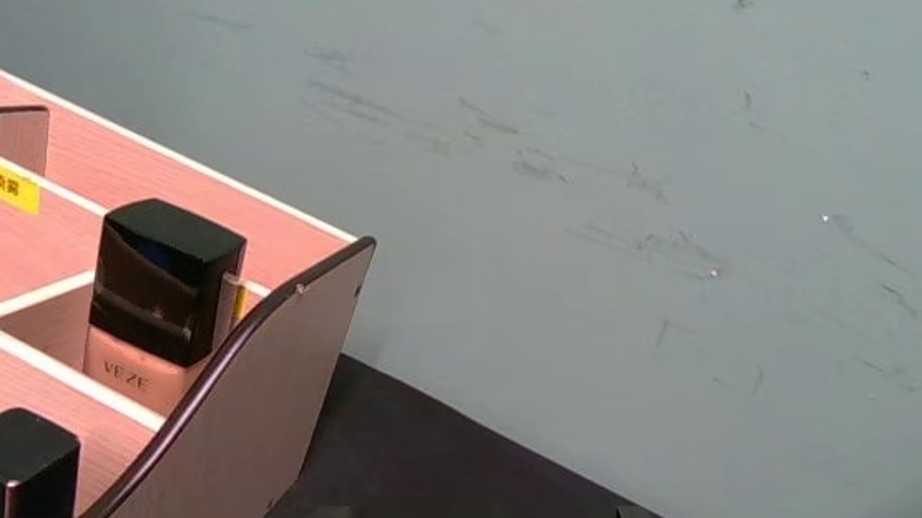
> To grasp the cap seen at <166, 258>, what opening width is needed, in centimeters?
Something like 3.9 cm.
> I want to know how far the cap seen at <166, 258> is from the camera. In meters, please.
It's roughly 0.197 m from the lens.
